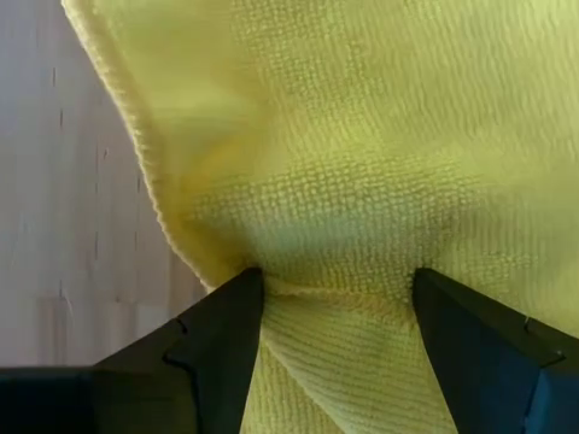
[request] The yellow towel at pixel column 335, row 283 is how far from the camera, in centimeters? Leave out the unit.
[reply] 10.7
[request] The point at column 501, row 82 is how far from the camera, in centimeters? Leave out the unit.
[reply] 10.3
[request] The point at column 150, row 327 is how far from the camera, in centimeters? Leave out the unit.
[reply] 11.2
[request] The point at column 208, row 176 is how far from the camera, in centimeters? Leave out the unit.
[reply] 10.5
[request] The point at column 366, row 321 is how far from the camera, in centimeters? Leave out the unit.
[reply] 10.7
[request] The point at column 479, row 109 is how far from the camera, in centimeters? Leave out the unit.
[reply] 10.4
